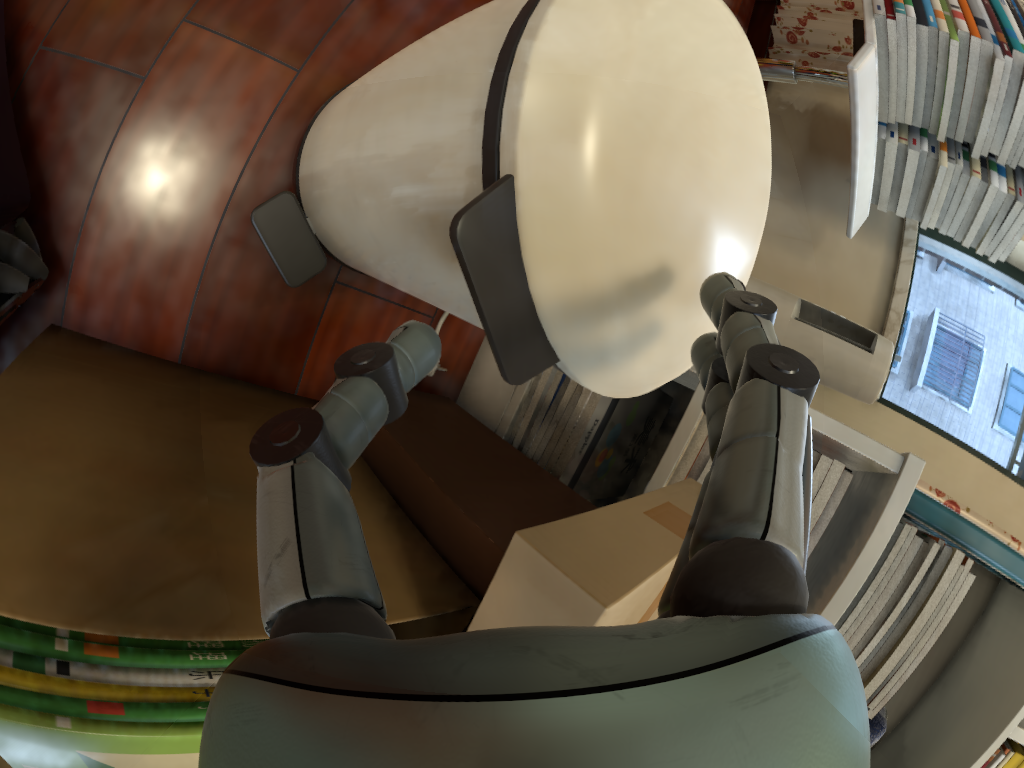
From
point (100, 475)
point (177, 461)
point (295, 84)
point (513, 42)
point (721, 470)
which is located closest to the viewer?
point (721, 470)

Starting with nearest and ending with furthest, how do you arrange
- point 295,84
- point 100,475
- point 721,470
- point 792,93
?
point 721,470, point 100,475, point 295,84, point 792,93

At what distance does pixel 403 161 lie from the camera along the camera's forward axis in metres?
0.16

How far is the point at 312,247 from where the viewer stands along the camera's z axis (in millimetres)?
345

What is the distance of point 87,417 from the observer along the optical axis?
0.16 m

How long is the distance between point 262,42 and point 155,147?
14.9 cm

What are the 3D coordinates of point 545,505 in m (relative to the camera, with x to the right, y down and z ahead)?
(0.032, 0.114, 0.361)

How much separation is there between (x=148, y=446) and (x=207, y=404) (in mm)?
107

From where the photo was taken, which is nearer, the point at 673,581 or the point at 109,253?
the point at 673,581

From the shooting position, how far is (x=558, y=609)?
0.441 ft

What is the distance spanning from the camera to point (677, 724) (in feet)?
0.07

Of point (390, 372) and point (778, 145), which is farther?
point (778, 145)

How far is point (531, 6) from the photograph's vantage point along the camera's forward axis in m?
0.09

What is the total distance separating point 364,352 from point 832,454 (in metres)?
0.57

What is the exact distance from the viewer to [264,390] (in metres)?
0.39

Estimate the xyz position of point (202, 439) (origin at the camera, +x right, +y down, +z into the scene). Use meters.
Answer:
(-0.242, 0.043, 0.243)

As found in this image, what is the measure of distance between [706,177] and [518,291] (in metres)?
0.09

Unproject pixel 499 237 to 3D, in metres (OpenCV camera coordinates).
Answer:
(-0.004, -0.045, 0.116)

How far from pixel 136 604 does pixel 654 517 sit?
10.80 inches

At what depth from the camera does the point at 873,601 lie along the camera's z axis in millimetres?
225

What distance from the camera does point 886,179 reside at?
378mm

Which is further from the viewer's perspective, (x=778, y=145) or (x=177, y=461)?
(x=778, y=145)

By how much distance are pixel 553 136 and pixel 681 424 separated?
351mm
